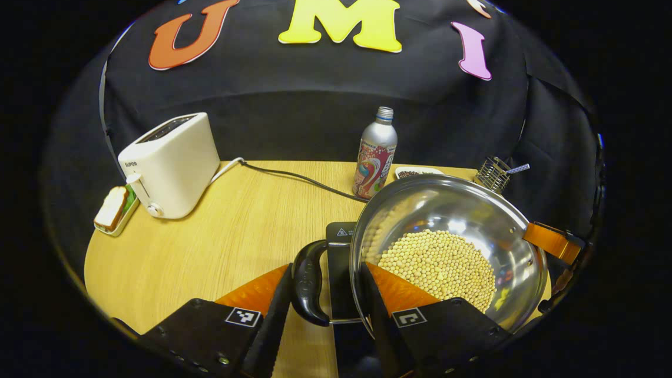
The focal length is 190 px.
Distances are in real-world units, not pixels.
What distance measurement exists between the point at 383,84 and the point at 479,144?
0.490m

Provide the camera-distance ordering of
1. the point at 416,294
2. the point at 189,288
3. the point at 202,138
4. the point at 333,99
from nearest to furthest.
the point at 416,294
the point at 189,288
the point at 202,138
the point at 333,99

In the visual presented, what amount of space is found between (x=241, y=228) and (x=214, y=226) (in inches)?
2.05

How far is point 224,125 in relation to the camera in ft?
1.395

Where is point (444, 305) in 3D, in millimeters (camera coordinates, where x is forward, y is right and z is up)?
(65, 55, -66)

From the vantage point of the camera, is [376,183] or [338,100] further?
[338,100]

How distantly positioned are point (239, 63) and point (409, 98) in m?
0.469

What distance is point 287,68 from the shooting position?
1.186 ft

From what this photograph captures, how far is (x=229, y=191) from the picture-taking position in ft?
1.101

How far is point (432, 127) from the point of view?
0.510 meters

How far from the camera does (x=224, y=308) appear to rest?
6.2cm

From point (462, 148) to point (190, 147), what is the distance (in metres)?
0.802

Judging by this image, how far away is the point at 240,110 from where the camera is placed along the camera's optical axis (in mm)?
410

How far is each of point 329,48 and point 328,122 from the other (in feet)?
0.767

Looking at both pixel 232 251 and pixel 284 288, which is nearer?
pixel 284 288

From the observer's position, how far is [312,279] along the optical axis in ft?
0.392

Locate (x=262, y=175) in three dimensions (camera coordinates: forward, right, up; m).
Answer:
(0.386, -0.160, 0.033)

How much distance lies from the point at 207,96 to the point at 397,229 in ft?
1.829

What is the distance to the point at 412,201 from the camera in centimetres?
20.9

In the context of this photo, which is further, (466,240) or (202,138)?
(202,138)

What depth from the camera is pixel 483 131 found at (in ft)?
1.758

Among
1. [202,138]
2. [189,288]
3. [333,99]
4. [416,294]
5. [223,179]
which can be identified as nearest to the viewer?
[416,294]

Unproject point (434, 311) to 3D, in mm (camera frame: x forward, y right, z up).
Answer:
(62, 47, -66)
